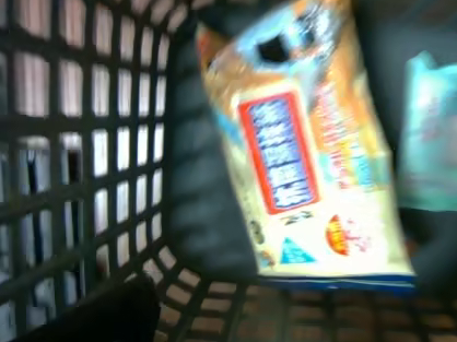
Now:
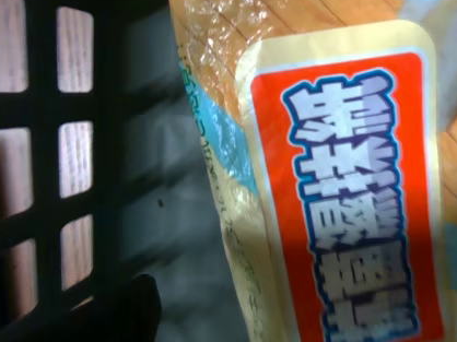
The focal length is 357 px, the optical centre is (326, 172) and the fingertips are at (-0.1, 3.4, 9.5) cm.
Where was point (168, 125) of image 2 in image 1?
[195, 129]
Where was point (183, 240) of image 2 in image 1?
[203, 187]
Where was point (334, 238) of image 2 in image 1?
[273, 162]
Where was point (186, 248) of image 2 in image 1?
[204, 191]
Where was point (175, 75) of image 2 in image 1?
[198, 107]
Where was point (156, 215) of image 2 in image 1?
[189, 175]
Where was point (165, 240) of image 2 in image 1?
[194, 188]
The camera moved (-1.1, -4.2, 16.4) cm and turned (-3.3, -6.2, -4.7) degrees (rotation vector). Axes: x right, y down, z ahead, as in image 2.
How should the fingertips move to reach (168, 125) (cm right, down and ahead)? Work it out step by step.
In image 1: (195, 129)
Lens distortion: small
Without the rotation = (195, 129) rotated by (3.3, 6.2, 4.7) degrees = (241, 101)
Shift in x = 241 - 168 = 73 px
Pixels from centre = 241 - 326 = -85 px
Depth = (focal length · move right - pixels from centre · move ahead) / shift = (357 · (-1.1) - (-85) · 16.4) / 73 = (-392.7 - (-1394)) / 73 = 1001.3 / 73 = 13.7 cm
Right of the camera = (x - centre x) · depth / focal length = (168 - 326) · 13.7 / 357 = -6.1 cm
Down from the camera = (y - centre y) · depth / focal length = (125 - 172) · 13.7 / 357 = -1.8 cm
From the fingertips = (right, down, depth) - fingertips = (-6.1, -1.8, 13.7) - (-0.1, 3.4, 9.5) = (-6.0, -5.2, 4.2) cm
Between the fingers? no
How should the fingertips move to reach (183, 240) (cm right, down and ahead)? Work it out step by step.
In image 1: (203, 187)
Lens distortion: small
Without the rotation = (203, 187) rotated by (3.3, 6.2, 4.7) degrees = (245, 158)
Shift in y = 158 - 240 = -82 px
Pixels from centre = 158 - 172 = -14 px
Depth = (focal length · move down - pixels from centre · move ahead) / shift = (357 · (-4.2) - (-14) · 16.4) / (-82) = (-1499.4 - (-229.6)) / (-82) = -1269.8 / (-82) = 15.5 cm
Right of the camera = (x - centre x) · depth / focal length = (183 - 326) · 15.5 / 357 = -6.2 cm
Down from the camera = (y - centre y) · depth / focal length = (240 - 172) · 15.5 / 357 = 3.0 cm
From the fingertips = (right, down, depth) - fingertips = (-6.2, 3.0, 15.5) - (-0.1, 3.4, 9.5) = (-6.1, -0.4, 6.0) cm
Between the fingers? no
